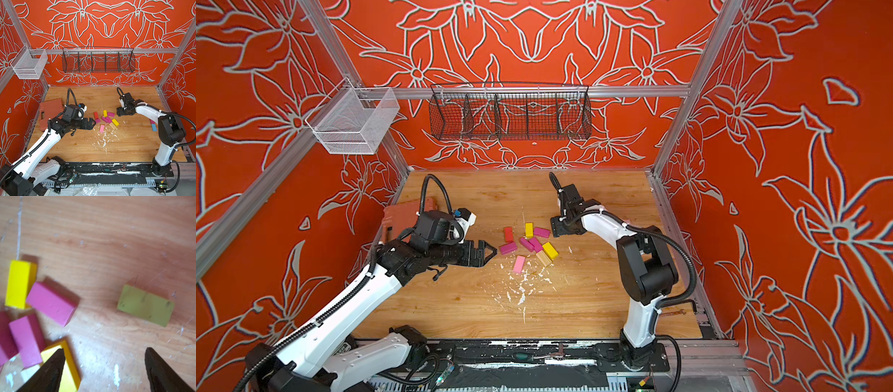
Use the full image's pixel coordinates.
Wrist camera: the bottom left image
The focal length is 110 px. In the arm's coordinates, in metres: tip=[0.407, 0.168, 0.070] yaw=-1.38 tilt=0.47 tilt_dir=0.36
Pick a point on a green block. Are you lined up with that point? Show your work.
Green block: at (145, 305)
Going straight down, the gripper lands at: (109, 332)
Gap right in the picture ≈ 0.043 m
Gap up in the picture ≈ 0.037 m
Picture right, in the arm's axes = (cos(yaw), sin(yaw)) = (cos(-1.38), sin(-1.38)) = (0.190, -0.982)
Picture up, in the arm's axes = (-sin(yaw), cos(yaw)) = (0.982, 0.190)
Move = gap right × picture right + gap up × picture up = 0.043 × (0.190, -0.982) + 0.037 × (0.982, 0.190) = (0.045, -0.035) m
Target = tip + move = (0.407, 0.168) + (0.045, -0.035) = (0.452, 0.133) m
Distance to move = √(0.045² + (-0.035)²) = 0.057 m
Lined up (within 0.02 m)? 0.057 ≥ 0.02, so no
